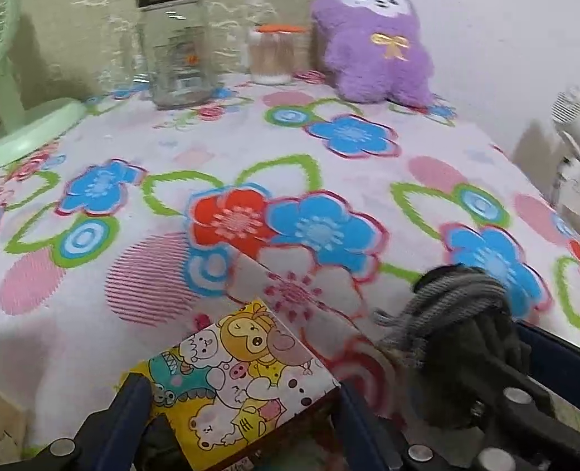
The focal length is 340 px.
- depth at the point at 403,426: 11.7 cm
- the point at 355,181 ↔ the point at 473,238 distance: 9.1 cm
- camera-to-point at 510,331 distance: 10.8 cm
